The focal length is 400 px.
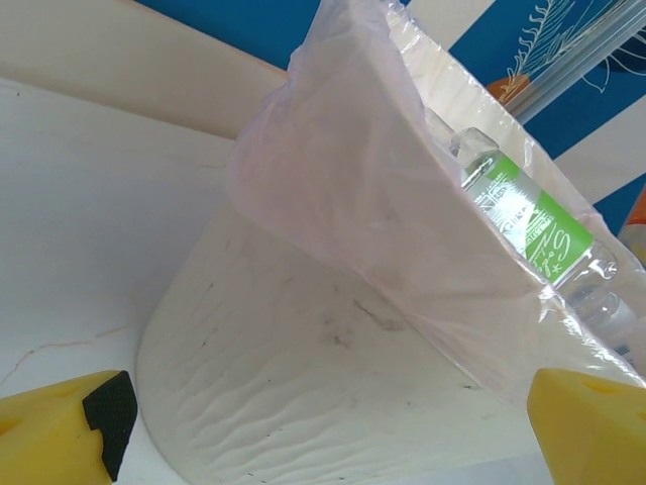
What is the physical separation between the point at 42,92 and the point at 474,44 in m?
0.58

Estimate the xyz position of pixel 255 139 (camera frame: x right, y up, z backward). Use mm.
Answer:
(-32, 48, -188)

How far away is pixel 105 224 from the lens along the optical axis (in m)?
0.37

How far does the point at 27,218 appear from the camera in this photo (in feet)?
1.09

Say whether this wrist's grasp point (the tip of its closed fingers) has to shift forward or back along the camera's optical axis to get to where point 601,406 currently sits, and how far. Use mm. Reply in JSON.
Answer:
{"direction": "back", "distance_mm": 23}

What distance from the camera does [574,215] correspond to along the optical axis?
12.58 inches

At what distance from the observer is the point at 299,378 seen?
18.2 cm

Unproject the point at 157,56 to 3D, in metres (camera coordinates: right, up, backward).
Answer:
(-0.187, 0.209, -0.444)

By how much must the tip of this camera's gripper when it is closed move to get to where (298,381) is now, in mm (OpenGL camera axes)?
(-13, -30, -90)

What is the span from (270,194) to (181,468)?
0.752 feet

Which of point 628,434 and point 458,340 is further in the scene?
point 458,340

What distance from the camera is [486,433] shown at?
16.1cm

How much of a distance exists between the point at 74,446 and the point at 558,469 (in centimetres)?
9.8

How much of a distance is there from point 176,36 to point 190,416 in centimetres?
39.1

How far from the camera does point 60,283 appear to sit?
31.9 centimetres

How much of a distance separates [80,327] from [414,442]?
10.58 inches

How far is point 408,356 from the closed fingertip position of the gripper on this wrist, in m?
0.06

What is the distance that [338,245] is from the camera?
15.1cm

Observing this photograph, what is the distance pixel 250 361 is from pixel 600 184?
2.424 feet

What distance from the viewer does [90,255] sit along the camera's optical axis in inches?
13.70

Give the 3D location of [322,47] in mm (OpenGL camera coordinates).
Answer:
(0, 74, -151)

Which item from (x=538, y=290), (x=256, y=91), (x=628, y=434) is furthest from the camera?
(x=256, y=91)

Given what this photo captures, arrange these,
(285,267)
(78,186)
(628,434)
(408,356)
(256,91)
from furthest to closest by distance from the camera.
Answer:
(256,91) > (78,186) > (285,267) > (408,356) > (628,434)

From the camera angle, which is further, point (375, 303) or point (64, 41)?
point (64, 41)

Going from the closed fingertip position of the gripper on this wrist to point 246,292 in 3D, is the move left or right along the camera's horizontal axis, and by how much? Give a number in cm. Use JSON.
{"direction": "left", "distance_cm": 4.0}

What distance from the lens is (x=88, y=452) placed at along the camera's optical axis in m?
0.08

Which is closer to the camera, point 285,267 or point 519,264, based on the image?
point 519,264
